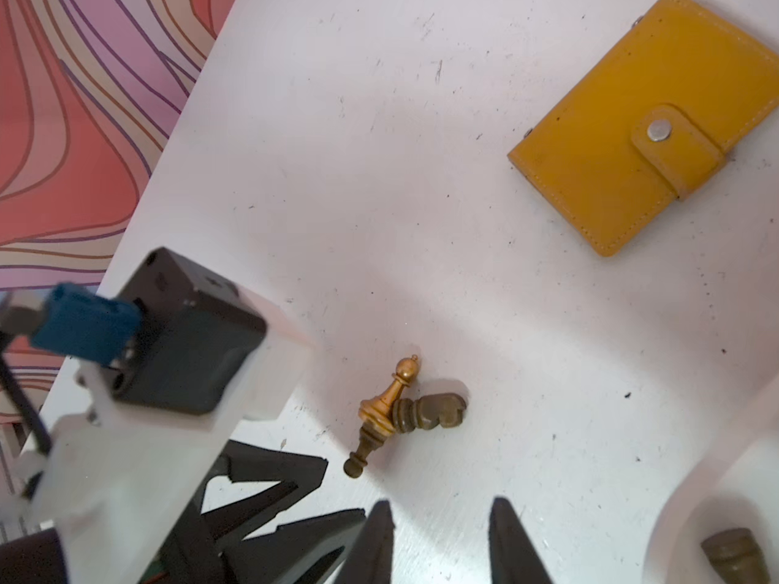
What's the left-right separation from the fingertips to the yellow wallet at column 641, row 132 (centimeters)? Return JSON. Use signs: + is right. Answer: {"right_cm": 9.2}
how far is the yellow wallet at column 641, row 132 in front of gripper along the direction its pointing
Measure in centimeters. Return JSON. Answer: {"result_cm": 14.3}
